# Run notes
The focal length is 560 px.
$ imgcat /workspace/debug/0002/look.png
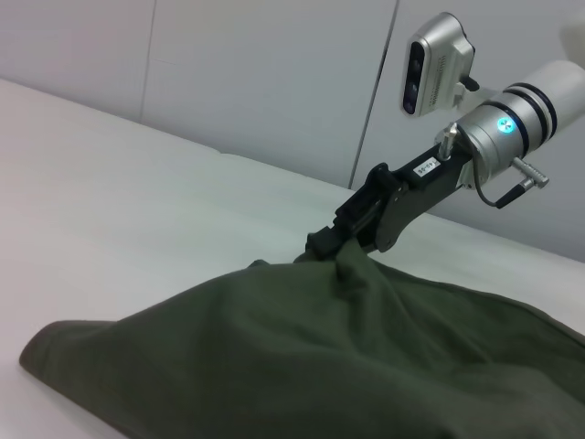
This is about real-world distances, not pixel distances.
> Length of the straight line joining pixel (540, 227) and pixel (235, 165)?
0.435 metres
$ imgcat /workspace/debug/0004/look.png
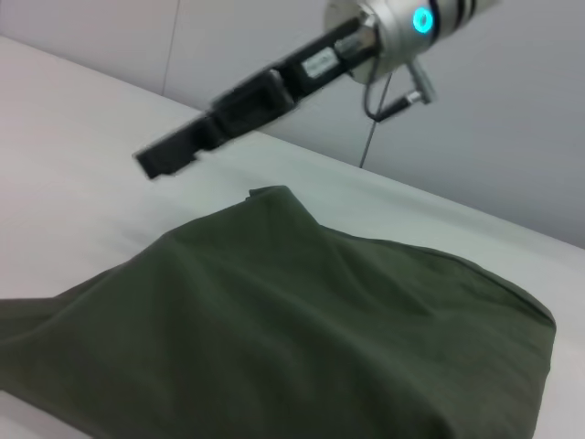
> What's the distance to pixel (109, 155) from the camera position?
0.575 metres
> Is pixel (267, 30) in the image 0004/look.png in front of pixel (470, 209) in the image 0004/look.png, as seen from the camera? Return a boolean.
False
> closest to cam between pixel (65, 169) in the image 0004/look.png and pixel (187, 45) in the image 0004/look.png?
Pixel (65, 169) in the image 0004/look.png
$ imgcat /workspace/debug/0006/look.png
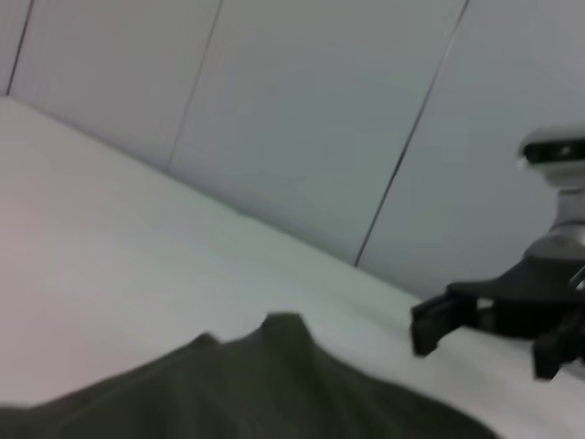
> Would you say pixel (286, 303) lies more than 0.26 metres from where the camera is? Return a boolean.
True
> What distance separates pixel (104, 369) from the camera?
0.355 metres
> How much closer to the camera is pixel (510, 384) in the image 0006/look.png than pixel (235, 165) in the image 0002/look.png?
0.183 metres
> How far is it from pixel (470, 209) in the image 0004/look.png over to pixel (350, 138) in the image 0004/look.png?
0.224 metres
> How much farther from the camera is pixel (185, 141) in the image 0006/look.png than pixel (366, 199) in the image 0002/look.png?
0.555 metres
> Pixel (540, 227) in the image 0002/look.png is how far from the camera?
0.777 metres
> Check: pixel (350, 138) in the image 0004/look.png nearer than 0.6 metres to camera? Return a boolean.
False
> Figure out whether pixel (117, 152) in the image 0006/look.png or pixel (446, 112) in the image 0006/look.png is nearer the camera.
Pixel (446, 112) in the image 0006/look.png
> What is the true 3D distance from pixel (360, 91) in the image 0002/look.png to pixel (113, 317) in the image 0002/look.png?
0.586 metres
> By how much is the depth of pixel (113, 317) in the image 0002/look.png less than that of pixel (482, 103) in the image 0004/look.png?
0.459 metres
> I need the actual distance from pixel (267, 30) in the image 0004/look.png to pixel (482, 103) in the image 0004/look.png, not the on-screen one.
0.359 metres
